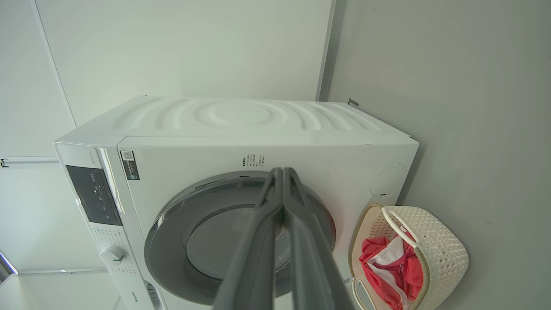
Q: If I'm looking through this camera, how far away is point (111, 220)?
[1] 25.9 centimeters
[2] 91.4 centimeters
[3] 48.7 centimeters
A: 3
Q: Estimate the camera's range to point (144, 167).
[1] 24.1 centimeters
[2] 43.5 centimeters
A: 2
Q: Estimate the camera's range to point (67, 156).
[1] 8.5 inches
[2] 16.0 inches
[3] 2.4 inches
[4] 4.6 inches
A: 2
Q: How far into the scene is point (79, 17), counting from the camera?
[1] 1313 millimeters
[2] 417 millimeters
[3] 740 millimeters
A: 3
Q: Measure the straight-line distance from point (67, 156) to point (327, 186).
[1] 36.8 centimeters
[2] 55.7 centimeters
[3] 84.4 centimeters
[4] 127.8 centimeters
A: 2
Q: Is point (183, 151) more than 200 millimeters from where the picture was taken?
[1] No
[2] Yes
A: 2
